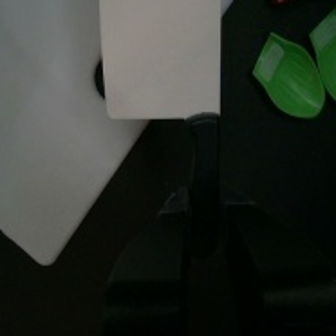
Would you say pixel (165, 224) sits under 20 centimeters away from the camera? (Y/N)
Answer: Y
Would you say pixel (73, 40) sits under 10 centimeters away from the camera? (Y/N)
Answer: N
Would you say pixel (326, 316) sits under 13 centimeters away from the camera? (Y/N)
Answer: Y
